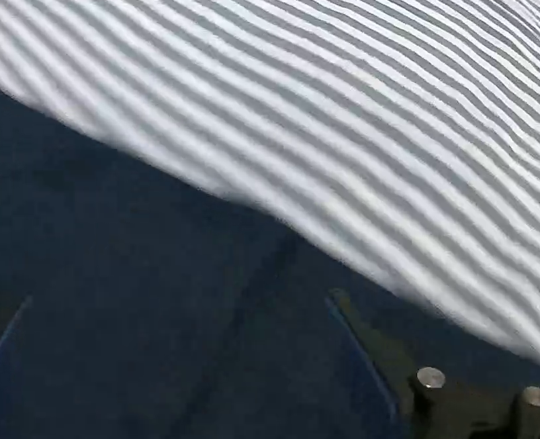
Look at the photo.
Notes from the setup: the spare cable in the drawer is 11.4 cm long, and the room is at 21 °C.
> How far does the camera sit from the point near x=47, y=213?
19 cm
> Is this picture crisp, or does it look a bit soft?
It looks rather soft and blurry, with little fine detail.
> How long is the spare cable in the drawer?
The spare cable is 11.4 cm long.
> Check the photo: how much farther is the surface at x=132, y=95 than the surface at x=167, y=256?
5 cm
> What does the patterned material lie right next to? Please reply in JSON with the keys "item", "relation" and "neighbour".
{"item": "striped fabric", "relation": "next to", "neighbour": "dark navy surface"}
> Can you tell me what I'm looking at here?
It's a close view of grey and white striped fabric beside a dark navy, cloth-like surface, with part of a dark gripper showing at the lower right.
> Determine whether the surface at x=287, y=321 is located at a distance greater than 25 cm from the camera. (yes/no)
no
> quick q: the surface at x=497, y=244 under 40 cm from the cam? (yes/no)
yes
